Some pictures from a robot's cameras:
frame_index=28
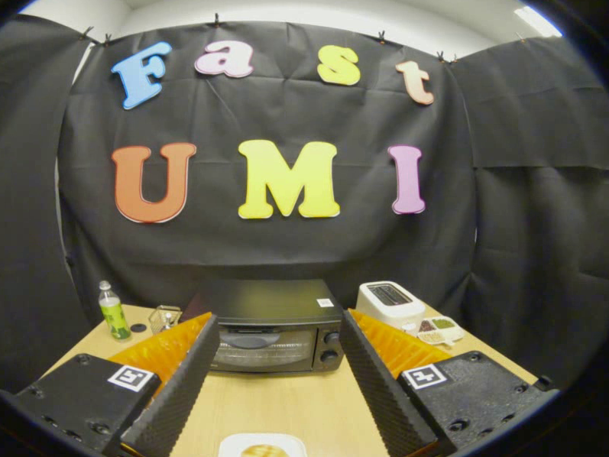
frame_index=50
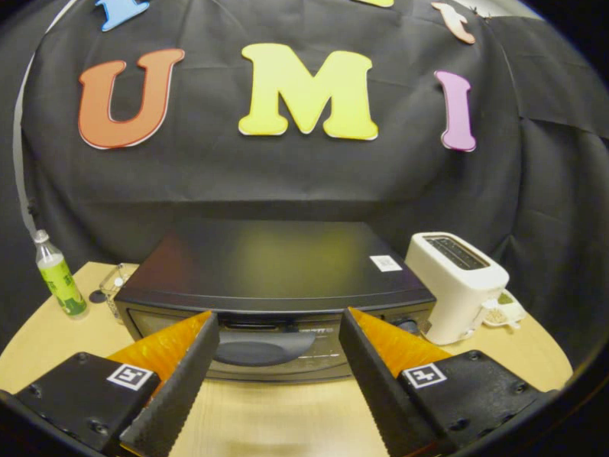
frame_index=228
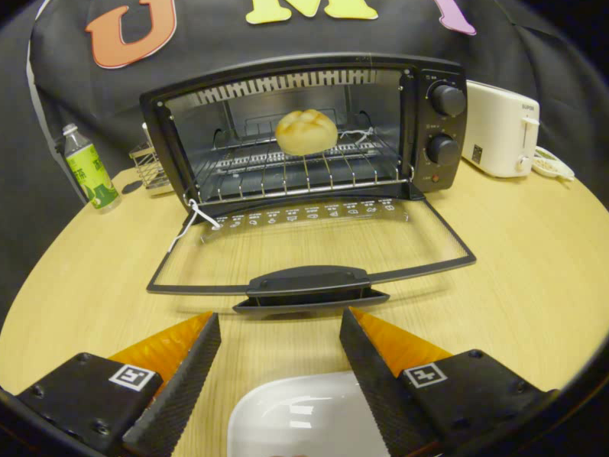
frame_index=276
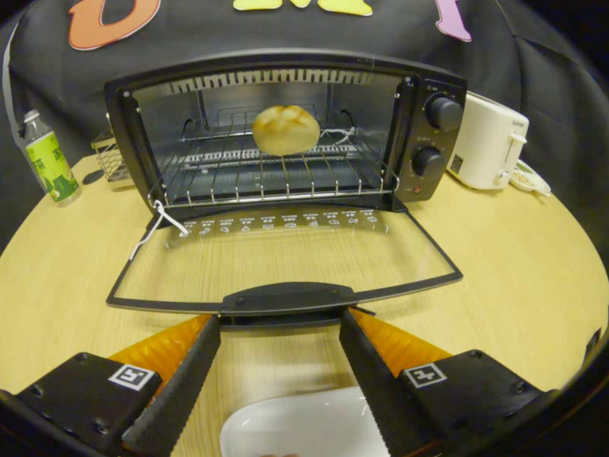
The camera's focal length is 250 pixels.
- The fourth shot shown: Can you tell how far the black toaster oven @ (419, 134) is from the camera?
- 0.207 m.
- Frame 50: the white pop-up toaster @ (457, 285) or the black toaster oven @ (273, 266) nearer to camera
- The black toaster oven.
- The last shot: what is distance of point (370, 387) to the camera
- 0.087 m.
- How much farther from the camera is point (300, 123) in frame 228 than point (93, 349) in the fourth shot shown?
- 0.101 m.
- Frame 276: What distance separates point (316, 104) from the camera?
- 0.363 m.
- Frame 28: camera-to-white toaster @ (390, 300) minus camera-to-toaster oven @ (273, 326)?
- 0.147 m.
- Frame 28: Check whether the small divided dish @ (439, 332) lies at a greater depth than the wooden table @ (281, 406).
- Yes.
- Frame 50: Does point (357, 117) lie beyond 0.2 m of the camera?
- Yes.
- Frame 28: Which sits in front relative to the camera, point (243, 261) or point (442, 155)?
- Point (243, 261).
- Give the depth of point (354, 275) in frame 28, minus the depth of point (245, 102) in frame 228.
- 0.518 m.
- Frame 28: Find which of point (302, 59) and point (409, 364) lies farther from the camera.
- Point (302, 59).
